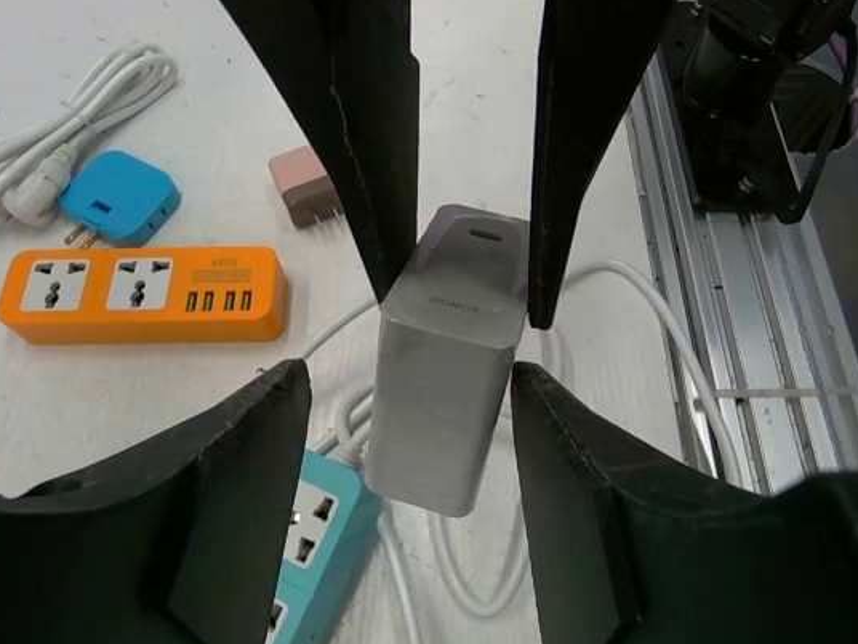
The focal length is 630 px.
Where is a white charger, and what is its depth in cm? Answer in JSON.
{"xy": [453, 311], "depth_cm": 13.2}
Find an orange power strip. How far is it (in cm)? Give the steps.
Pixel: (183, 292)
Edges: (0, 297), (287, 293)
Span in the image = sqrt((287 - 0)**2 + (297 - 293)**2) = 287 px
True span ~ 16.3 cm
Distance from the camera = focal length * true span / span in the image = 630 * 16.3 / 287 = 35.8 cm
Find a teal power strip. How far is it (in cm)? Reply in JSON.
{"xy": [336, 511], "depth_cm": 28.8}
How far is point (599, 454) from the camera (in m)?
0.09
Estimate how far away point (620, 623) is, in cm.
6.2
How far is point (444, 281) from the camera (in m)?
0.14
